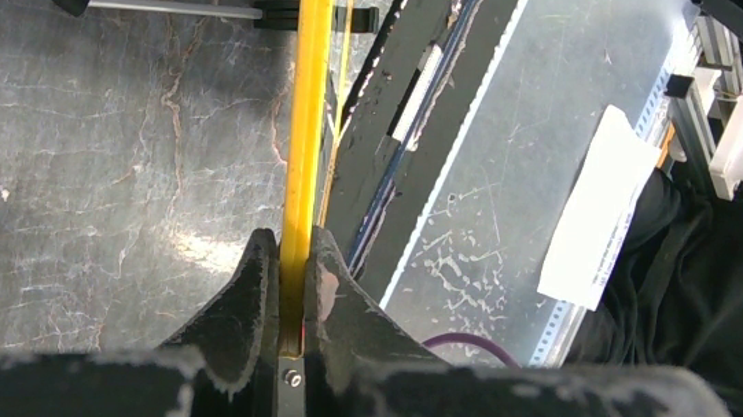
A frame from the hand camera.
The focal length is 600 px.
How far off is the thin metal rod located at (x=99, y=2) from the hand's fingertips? 148 mm
